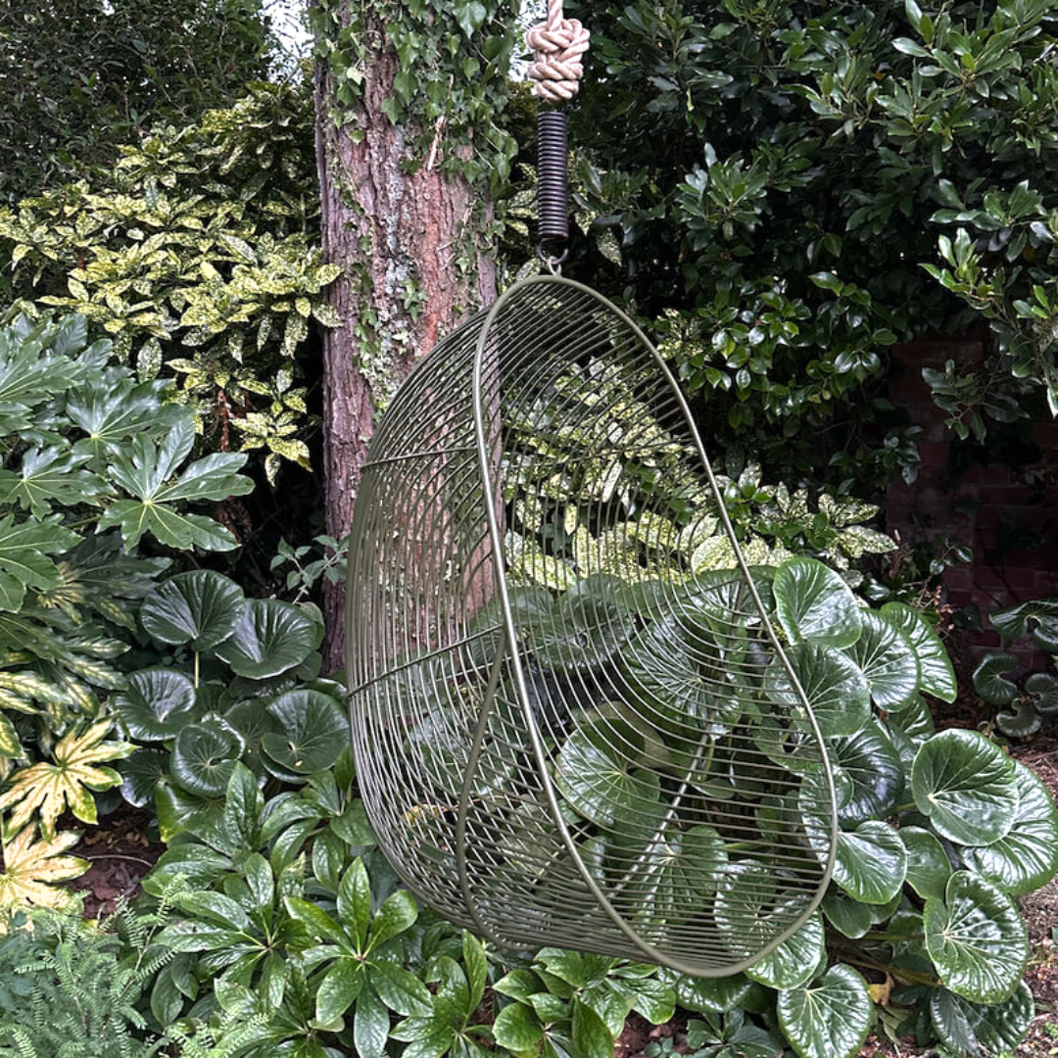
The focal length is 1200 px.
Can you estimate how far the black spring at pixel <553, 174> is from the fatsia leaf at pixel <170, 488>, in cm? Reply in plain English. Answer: That's roughly 102 centimetres.
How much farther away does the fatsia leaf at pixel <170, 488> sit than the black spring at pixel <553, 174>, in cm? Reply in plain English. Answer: The fatsia leaf at pixel <170, 488> is 40 centimetres farther back.
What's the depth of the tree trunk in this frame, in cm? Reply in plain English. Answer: It's roughly 273 centimetres from the lens.
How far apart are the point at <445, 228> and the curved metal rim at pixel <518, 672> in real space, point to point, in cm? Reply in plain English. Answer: approx 135 centimetres
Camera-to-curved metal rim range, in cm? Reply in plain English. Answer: Maybe 171 centimetres.
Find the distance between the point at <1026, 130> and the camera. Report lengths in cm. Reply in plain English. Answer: I'd estimate 253 centimetres.
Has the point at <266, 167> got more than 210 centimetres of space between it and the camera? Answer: Yes.
